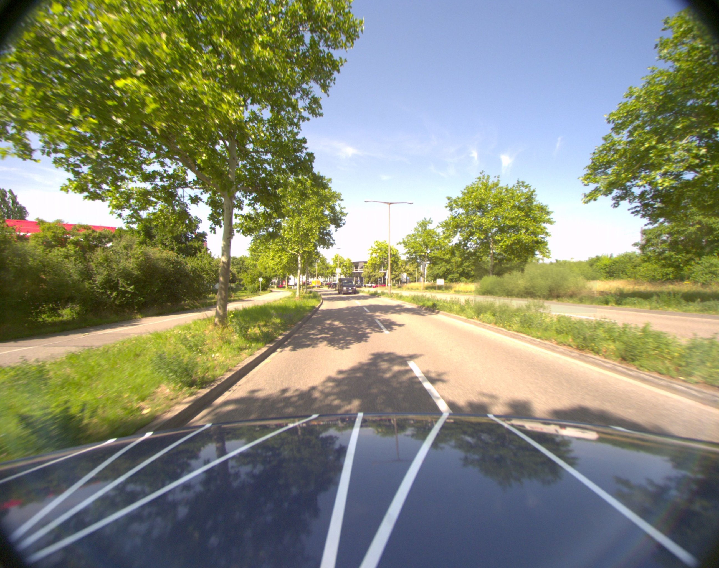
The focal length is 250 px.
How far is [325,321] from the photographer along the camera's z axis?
455 inches

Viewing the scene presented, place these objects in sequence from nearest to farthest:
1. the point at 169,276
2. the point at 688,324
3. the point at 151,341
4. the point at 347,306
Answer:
the point at 151,341
the point at 688,324
the point at 169,276
the point at 347,306

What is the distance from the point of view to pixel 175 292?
1514 cm

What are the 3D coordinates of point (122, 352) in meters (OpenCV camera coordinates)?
(-5.76, 1.59, 6.10)

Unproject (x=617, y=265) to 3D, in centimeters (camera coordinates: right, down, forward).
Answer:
(4245, -350, 4179)

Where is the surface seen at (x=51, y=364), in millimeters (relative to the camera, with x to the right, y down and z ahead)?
(-6649, 1660, 5425)

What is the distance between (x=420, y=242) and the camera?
127ft

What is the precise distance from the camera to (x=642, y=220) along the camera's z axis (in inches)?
511

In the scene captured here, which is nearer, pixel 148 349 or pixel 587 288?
pixel 148 349

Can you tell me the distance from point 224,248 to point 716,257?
120ft

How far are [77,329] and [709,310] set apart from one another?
74.7 ft

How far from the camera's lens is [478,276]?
50.6 meters

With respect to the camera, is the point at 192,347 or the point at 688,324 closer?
the point at 192,347

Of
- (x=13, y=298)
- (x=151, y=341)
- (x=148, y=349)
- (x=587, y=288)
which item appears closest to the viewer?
(x=148, y=349)

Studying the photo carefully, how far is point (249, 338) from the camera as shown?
7.12 meters

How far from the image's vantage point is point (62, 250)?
1122cm

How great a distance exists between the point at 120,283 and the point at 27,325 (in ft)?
10.2

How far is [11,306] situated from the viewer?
24.4 feet

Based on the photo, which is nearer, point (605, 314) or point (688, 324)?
point (688, 324)

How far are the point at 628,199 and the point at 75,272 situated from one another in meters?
25.8

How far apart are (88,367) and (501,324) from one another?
32.4ft

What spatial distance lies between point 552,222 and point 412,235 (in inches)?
858

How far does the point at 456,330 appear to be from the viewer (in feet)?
28.1
